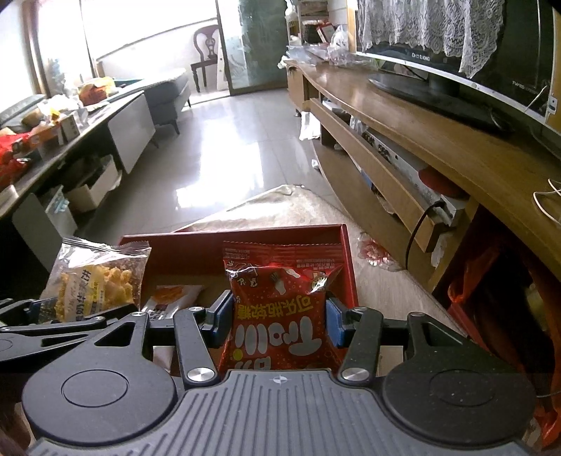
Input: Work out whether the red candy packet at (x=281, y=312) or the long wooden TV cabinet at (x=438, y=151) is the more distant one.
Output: The long wooden TV cabinet.
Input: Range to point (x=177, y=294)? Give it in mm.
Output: 272 mm.
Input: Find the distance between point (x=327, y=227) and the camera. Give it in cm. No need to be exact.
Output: 26 cm.
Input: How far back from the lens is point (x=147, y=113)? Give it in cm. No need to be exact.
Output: 125 cm.
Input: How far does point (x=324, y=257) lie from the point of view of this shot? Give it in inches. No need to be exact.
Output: 5 in.
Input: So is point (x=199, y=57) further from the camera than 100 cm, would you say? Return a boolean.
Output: True
